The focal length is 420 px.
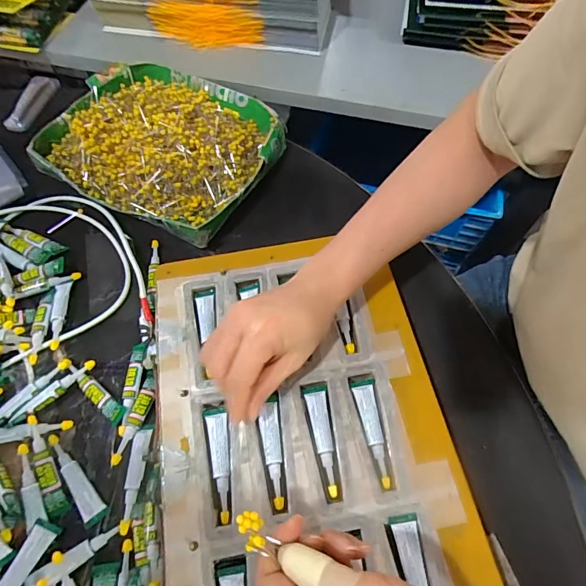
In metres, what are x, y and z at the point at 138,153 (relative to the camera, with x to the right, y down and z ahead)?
(-0.178, -0.160, 0.484)

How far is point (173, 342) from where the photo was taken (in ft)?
1.226

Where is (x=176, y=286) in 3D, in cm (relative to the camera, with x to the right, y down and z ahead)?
(-11.1, -0.6, 40.1)

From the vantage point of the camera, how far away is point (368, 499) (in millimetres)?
312

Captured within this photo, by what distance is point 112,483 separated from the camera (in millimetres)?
357

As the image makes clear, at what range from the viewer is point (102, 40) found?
0.655 meters

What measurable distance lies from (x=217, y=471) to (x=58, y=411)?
170 millimetres

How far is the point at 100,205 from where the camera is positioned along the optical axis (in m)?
0.478

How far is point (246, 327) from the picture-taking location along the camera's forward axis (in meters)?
0.295

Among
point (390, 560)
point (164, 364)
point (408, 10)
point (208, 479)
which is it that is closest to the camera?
point (390, 560)

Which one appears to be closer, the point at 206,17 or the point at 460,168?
the point at 460,168

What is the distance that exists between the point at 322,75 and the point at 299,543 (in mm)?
623

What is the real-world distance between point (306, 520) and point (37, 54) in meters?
0.731

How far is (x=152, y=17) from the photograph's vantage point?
0.614 meters

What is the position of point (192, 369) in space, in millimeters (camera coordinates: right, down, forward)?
(-87, 66, 362)

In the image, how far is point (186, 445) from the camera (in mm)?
333

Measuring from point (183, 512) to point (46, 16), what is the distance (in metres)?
0.735

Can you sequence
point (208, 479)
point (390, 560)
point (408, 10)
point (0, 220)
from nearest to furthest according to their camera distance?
point (390, 560) → point (208, 479) → point (0, 220) → point (408, 10)

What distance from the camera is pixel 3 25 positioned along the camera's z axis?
2.035ft

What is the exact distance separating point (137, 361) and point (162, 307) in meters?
0.056

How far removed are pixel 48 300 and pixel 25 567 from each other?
232 millimetres

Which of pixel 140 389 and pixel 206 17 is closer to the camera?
pixel 140 389

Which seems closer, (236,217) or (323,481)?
(323,481)
